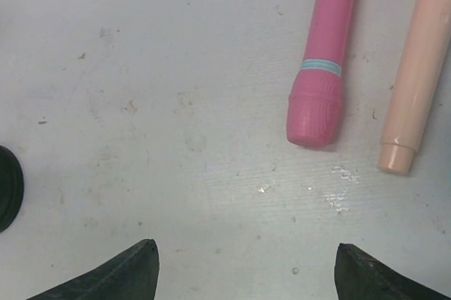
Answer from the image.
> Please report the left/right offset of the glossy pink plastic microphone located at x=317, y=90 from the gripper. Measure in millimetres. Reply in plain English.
The lateral shift required before the jaws line up with the glossy pink plastic microphone located at x=317, y=90 is 56 millimetres right.
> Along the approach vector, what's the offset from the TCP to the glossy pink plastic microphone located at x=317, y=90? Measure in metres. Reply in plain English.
To be level with the glossy pink plastic microphone located at x=317, y=90, the gripper must still advance 0.198 metres.
